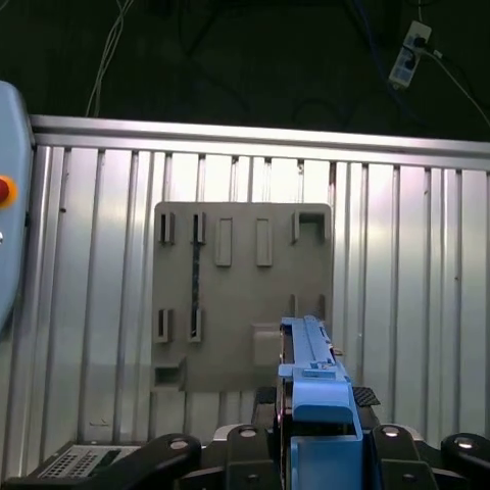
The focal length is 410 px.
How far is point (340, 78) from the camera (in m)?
1.368
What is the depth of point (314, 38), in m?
1.371
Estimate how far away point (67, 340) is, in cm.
46.4
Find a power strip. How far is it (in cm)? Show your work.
Location: (402, 74)
Edges: (395, 88), (423, 24)
Span in the image = √((423 − 395)² + (88 − 24)²) = 70 px
Real span ≈ 24.4 cm
Depth = focal length × real span ÷ span in the image = 410 × 24.4 ÷ 70 = 142.9 cm
